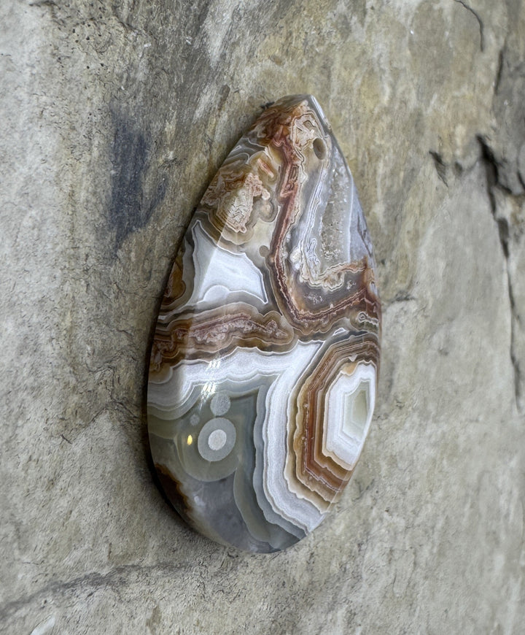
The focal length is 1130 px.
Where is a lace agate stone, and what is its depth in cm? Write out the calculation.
Pixel: (268, 340)
Edges: (243, 548), (297, 95)
Apparent size = √((297 - 243)² + (548 - 95)²) = 456 px
True size ≈ 4.7 cm
Depth = focal length · true size / apparent size = 1130 · 4.7 / 456 = 11.6 cm
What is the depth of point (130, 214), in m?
0.12
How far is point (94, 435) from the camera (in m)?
0.11
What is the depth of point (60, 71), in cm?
10.7
